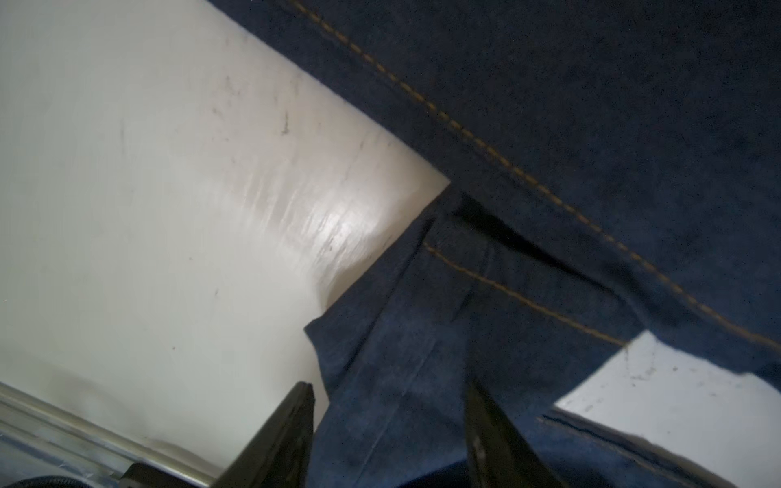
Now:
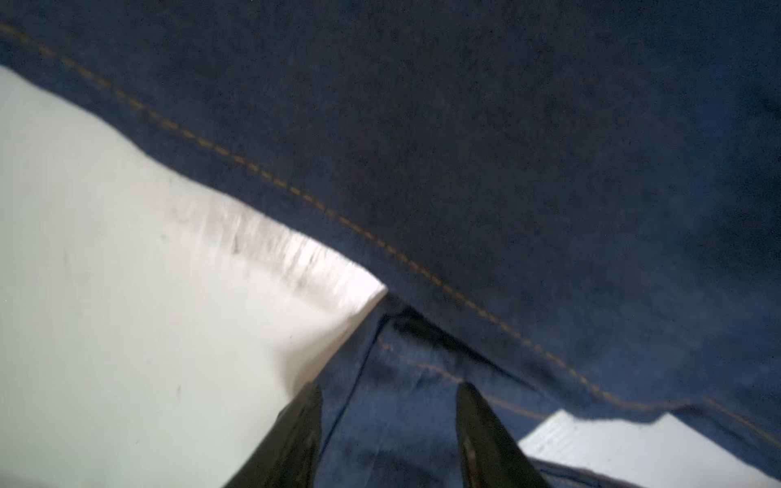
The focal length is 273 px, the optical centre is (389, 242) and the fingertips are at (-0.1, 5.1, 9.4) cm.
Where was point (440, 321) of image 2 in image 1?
[504, 213]
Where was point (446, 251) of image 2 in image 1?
[520, 124]
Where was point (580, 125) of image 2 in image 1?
out of view
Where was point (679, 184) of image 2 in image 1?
out of view
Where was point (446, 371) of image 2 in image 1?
[500, 284]
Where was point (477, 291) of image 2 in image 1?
[553, 172]
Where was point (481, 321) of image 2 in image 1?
[553, 211]
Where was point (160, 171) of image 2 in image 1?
[219, 27]
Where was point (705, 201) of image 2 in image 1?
out of view
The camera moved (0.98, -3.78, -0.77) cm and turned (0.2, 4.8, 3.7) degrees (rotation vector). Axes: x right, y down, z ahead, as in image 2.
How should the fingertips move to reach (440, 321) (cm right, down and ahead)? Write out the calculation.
Match in image 1: (504, 213)
Lens distortion: small
Corrected for the turn = (504, 213) rotated by (-0.2, -4.8, -3.7) degrees = (476, 208)
Shift in y = 208 - 321 = -113 px
Pixels from centre = 208 - 242 = -34 px
Depth = (focal length * move down - pixels from centre * move ahead) / shift = (273 * (-3.78) - (-34) * (-0.77)) / (-113) = (-1031.94 - 26.18) / (-113) = -1058.12 / (-113) = 9.4 cm
Right of the camera ~ 1.8 cm
Down from the camera ~ 2.5 cm
Offset = (right, down, depth) - fingertips = (1.8, 2.5, 9.4) - (-0.1, 5.1, 9.4) = (1.9, -2.6, 0.0) cm
Would the fingertips close on that exact spot? no
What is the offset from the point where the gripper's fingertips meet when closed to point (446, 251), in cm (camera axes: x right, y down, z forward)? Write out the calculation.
Match in image 1: (520, 124)
Lens distortion: small
Corrected for the turn = (520, 124) rotated by (-0.2, -4.8, -3.7) degrees = (485, 122)
Shift in y = 122 - 251 = -129 px
Pixels from centre = 122 - 242 = -120 px
Depth = (focal length * move down - pixels from centre * move ahead) / shift = (273 * (-3.78) - (-120) * (-0.77)) / (-129) = (-1031.94 - 92.4) / (-129) = -1124.34 / (-129) = 8.7 cm
Right of the camera = (x - centre x) * depth / focal length = (446 - 389) * 8.7 / 273 = 1.8 cm
Down from the camera = (y - centre y) * depth / focal length = (251 - 242) * 8.7 / 273 = 0.3 cm
Offset = (right, down, depth) - fingertips = (1.8, 0.3, 8.7) - (-0.1, 5.1, 9.4) = (1.9, -4.8, -0.7) cm
Would the fingertips close on that exact spot? no
